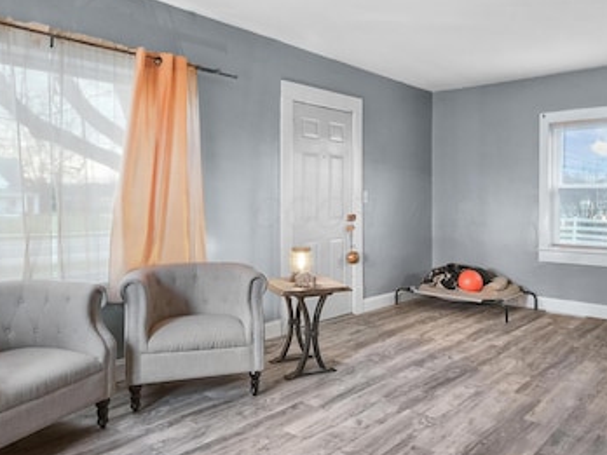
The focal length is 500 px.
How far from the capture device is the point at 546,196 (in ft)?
16.8

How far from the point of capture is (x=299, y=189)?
15.2 ft

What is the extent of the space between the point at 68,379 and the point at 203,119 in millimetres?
2096

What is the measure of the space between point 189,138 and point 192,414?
1865mm

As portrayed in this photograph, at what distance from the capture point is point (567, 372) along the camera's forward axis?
3.35 m

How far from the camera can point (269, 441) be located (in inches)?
101

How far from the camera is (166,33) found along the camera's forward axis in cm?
372

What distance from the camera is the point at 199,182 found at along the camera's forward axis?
3740 millimetres

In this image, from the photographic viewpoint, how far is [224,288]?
3390 mm

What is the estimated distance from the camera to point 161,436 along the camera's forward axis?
2.68 metres

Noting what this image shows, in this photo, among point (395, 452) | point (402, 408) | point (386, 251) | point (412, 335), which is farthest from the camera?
point (386, 251)

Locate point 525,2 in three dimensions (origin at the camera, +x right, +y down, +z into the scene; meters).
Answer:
(1.56, -1.58, 3.29)

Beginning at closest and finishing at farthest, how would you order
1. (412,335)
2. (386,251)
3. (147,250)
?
1. (147,250)
2. (412,335)
3. (386,251)

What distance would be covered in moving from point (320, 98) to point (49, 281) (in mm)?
2846

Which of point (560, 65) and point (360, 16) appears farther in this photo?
point (560, 65)

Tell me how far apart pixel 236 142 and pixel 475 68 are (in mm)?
2661

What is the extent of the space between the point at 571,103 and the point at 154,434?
4.78m

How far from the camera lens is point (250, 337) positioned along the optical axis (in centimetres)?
309

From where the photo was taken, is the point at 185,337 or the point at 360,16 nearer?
the point at 185,337

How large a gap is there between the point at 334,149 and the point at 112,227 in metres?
2.32

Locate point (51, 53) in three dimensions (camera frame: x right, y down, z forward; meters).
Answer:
(-1.46, -1.03, 3.13)

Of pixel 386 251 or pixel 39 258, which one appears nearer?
pixel 39 258

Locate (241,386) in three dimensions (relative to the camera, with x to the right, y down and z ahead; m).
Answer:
(-0.38, 1.01, 3.31)
